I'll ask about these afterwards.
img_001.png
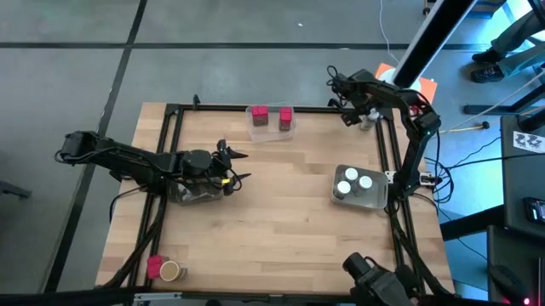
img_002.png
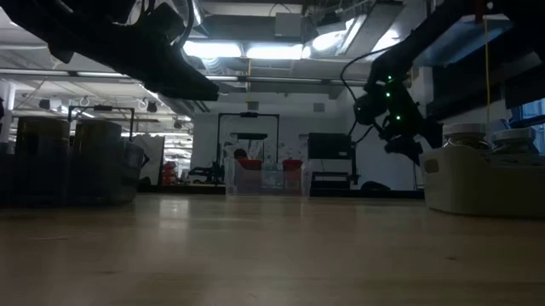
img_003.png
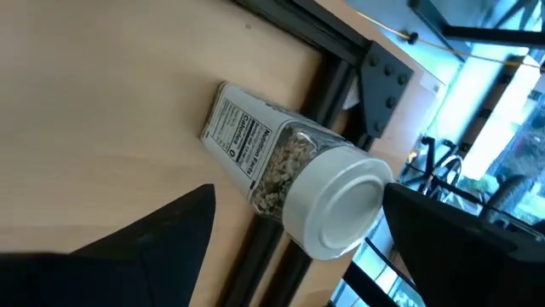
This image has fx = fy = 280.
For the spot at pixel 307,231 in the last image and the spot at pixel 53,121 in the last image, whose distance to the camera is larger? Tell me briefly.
The spot at pixel 53,121 in the last image, by depth.

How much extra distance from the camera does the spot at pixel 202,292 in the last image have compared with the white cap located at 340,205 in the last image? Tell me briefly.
by 12.4 centimetres

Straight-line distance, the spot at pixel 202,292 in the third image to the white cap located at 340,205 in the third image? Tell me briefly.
It's about 17.6 centimetres.

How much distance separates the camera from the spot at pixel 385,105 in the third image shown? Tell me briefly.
Maybe 22.8 centimetres.

